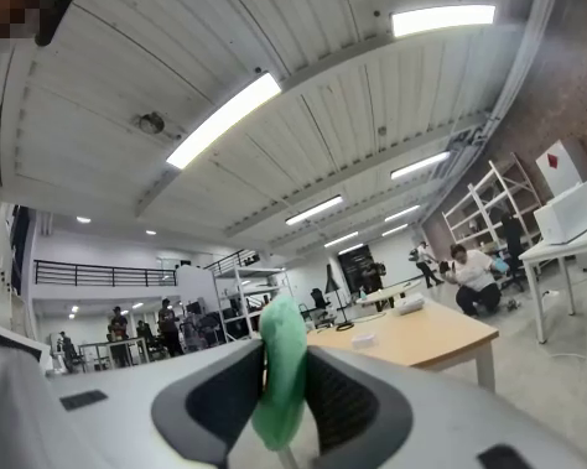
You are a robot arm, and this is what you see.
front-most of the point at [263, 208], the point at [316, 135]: The point at [316, 135]
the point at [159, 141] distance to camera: 1.67 m
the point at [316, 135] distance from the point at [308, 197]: 1.25 m
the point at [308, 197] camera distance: 3.46 m
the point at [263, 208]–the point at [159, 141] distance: 2.36 m
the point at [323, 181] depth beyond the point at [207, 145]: 1.84 m
